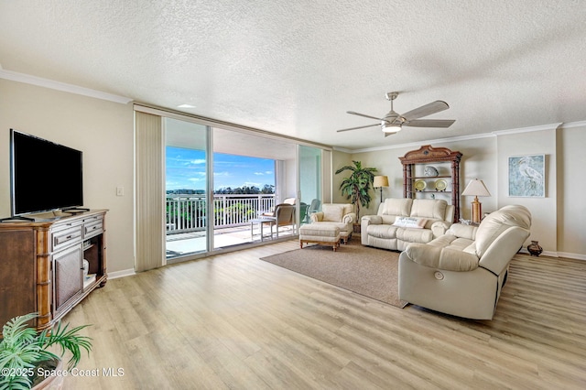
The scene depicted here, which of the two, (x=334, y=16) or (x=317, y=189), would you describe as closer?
(x=334, y=16)

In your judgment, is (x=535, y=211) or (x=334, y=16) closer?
(x=334, y=16)

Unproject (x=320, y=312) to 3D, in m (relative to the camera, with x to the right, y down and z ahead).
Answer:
(0.27, 1.12, 2.32)

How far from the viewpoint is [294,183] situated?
9.01 meters

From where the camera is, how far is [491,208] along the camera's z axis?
5.08 meters

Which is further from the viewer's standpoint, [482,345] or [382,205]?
[382,205]

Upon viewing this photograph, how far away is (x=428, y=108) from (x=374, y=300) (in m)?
2.06

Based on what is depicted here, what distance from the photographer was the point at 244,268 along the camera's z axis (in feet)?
11.9

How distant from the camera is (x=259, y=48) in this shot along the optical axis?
2102 mm

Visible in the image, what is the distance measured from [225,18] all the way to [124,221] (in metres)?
2.88

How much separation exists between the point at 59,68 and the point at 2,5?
92 centimetres

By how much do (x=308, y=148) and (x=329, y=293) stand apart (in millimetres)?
4253

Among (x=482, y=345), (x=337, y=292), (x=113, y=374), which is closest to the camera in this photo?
(x=113, y=374)

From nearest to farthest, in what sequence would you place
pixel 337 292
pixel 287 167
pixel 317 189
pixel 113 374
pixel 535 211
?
pixel 113 374
pixel 337 292
pixel 535 211
pixel 317 189
pixel 287 167

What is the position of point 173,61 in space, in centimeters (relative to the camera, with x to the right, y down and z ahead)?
(-113, -126, 231)

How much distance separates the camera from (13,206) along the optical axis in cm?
186

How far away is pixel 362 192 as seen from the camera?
22.0 ft

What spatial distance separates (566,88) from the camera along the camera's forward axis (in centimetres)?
282

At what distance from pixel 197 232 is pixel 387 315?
347cm

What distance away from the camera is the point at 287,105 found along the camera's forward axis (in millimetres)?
3492

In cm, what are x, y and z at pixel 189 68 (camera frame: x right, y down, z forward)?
(-104, -127, 243)

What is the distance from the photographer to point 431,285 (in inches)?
90.4

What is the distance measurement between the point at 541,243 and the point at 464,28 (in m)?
4.67
